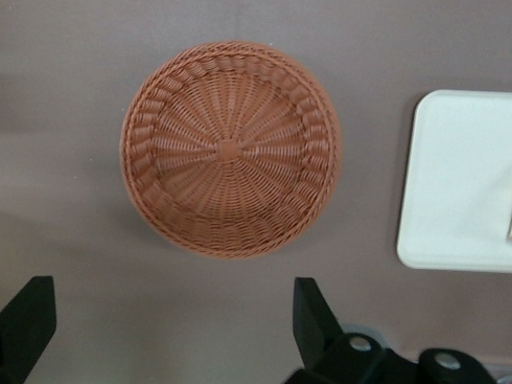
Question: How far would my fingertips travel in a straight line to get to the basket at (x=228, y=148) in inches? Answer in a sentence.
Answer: Right now, the basket at (x=228, y=148) is 16.5 inches from the gripper tips.

